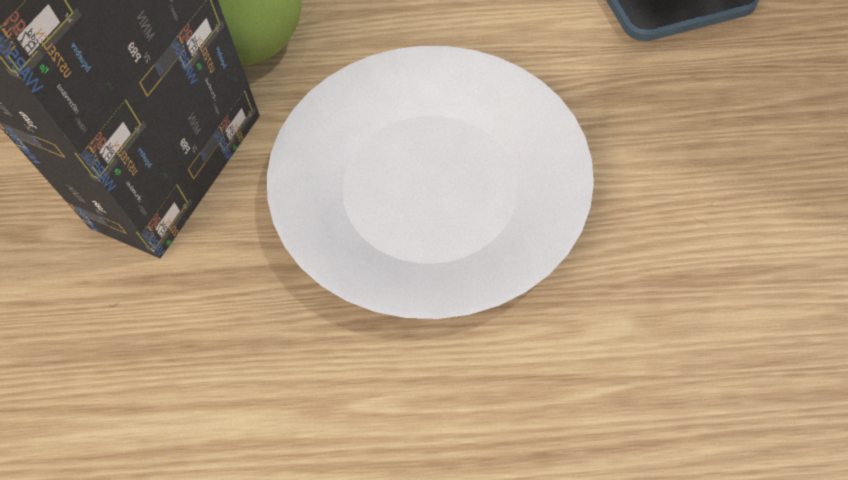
check: width of the plate < 0.31 metres? Answer in JSON.
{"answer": true}
